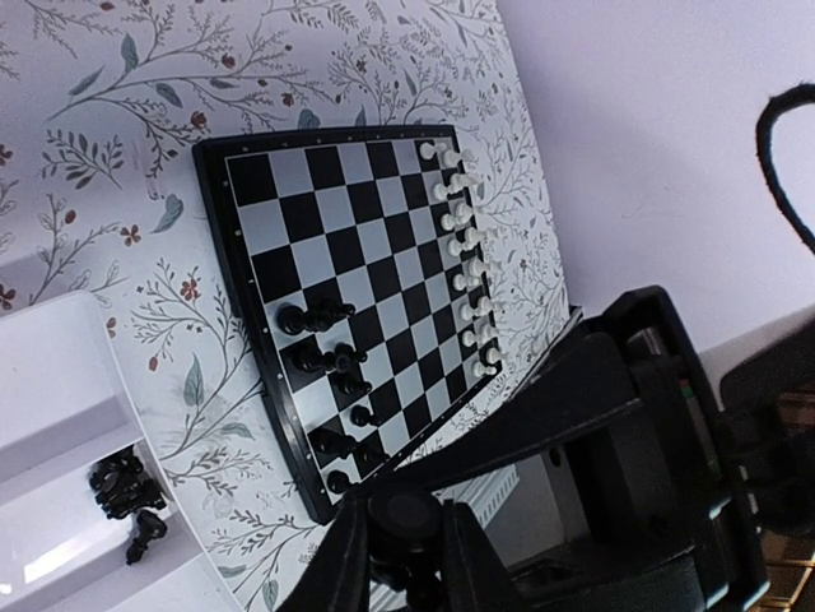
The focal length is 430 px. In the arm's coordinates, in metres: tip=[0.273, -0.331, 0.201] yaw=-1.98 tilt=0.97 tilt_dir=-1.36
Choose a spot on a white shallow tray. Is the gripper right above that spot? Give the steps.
White shallow tray: pixel (51, 421)
Going straight down, the gripper lands at: (149, 402)
Gap right in the image ≈ -0.061 m
Gap up in the image ≈ -0.008 m
Image right, in the arm's axes = (cos(yaw), sin(yaw)) = (cos(-1.98), sin(-1.98)) = (-0.398, -0.917)
Image up, in the arm's axes = (-sin(yaw), cos(yaw)) = (0.917, -0.398)
Move = gap right · image right + gap up · image up = -0.061 · (-0.398, -0.917) + (-0.008) · (0.917, -0.398) = (0.017, 0.059) m
Goal = tip + move = (0.273, -0.331) + (0.017, 0.059) = (0.290, -0.272) m
Distance to move = √(0.017² + 0.059²) = 0.061 m
Lined up (within 0.02 m)? 0.061 ≥ 0.02, so no
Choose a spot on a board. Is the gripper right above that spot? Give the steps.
Board: pixel (344, 217)
Going straight down, the gripper lands at: (149, 402)
Gap right in the image ≈ 0.137 m
Gap up in the image ≈ 0.126 m
Image right, in the arm's axes = (cos(yaw), sin(yaw)) = (cos(-1.98), sin(-1.98)) = (-0.398, -0.917)
Image up, in the arm's axes = (-sin(yaw), cos(yaw)) = (0.917, -0.398)
Move = gap right · image right + gap up · image up = 0.137 · (-0.398, -0.917) + 0.126 · (0.917, -0.398) = (0.061, -0.176) m
Goal = tip + move = (0.273, -0.331) + (0.061, -0.176) = (0.334, -0.507) m
Distance to move = √(0.061² + (-0.176)²) = 0.186 m
Lined up (within 0.02 m)? 0.186 ≥ 0.02, so no
